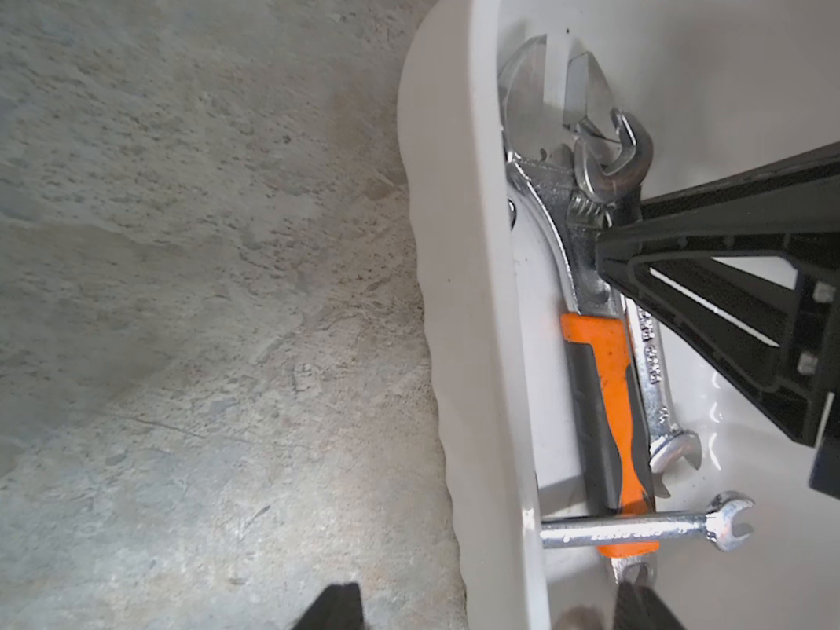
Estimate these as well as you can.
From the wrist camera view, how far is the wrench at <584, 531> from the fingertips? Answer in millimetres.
The wrench at <584, 531> is 104 mm away.

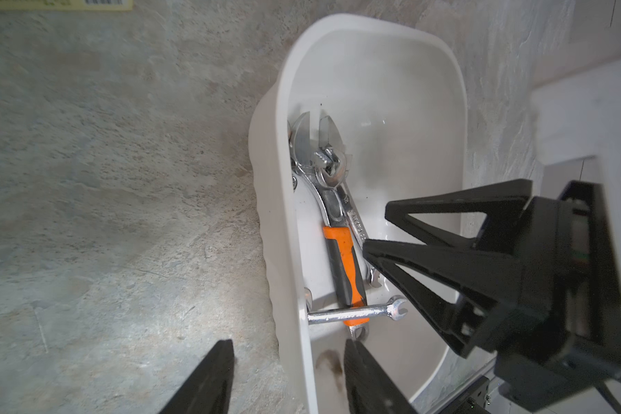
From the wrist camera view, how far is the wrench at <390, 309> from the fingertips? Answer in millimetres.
The wrench at <390, 309> is 153 mm away.

